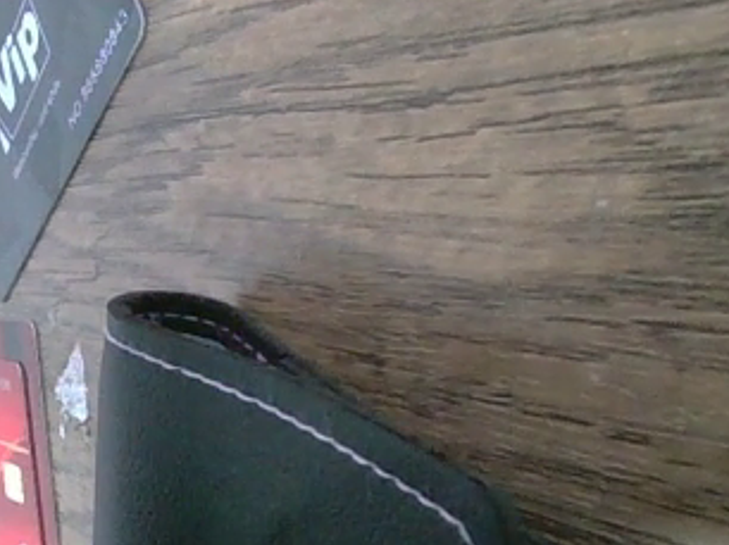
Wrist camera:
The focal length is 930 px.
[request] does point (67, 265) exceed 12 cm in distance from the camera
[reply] Yes
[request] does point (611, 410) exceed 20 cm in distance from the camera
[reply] No
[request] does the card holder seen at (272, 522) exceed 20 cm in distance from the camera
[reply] No
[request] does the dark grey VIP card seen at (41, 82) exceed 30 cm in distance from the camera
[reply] No
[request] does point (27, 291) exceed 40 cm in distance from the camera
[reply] No
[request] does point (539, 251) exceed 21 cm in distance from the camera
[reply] No
